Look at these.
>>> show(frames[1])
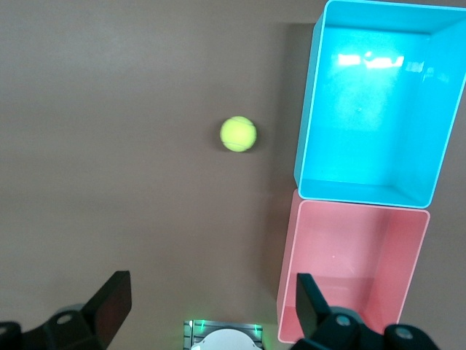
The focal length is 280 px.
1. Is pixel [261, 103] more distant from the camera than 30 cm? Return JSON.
{"result": true}
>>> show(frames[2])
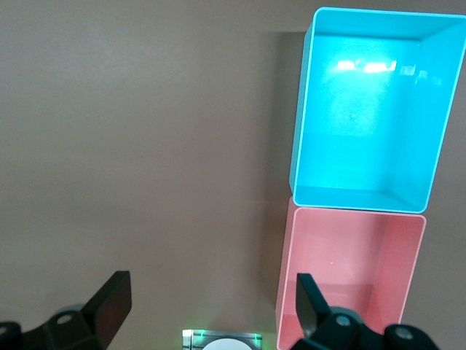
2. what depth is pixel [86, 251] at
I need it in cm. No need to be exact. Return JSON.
{"result_cm": 64}
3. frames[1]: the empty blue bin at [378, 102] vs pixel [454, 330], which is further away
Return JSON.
{"result": "pixel [454, 330]"}
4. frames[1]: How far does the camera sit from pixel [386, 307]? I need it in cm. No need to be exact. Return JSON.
{"result_cm": 61}
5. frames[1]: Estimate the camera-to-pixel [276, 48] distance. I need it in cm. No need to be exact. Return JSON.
{"result_cm": 53}
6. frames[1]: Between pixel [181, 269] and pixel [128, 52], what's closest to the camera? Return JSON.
{"result": "pixel [128, 52]"}
